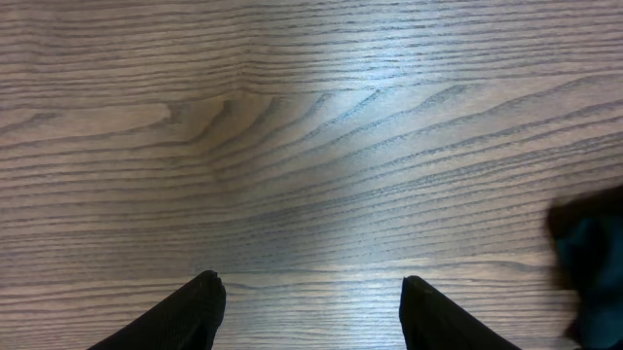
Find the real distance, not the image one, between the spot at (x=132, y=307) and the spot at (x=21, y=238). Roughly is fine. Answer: ~90 mm
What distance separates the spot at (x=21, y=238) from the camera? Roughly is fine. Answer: ~220 mm
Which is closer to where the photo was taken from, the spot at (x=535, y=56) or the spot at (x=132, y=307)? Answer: the spot at (x=535, y=56)
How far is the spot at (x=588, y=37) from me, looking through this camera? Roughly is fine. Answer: ~191 mm
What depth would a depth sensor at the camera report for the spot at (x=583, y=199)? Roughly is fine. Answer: ~217 mm
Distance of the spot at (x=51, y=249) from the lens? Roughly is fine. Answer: ~222 mm
